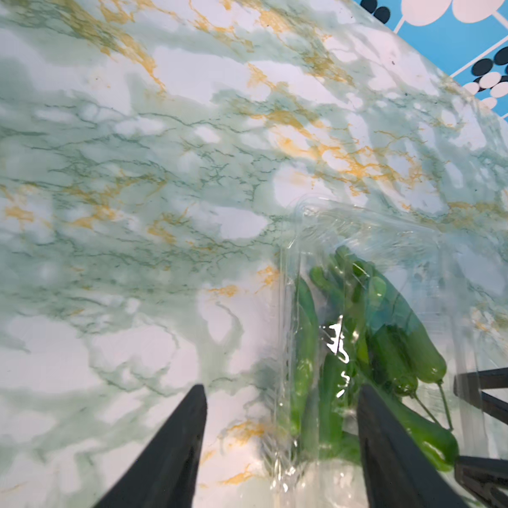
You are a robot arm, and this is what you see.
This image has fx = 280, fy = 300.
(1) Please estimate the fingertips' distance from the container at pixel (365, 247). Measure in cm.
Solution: 18.7 centimeters
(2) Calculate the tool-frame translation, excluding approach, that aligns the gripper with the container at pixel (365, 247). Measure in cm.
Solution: right by 8.1 centimeters / down by 3.6 centimeters
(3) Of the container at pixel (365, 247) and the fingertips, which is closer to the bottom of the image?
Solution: the fingertips
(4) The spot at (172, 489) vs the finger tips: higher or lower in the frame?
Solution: lower
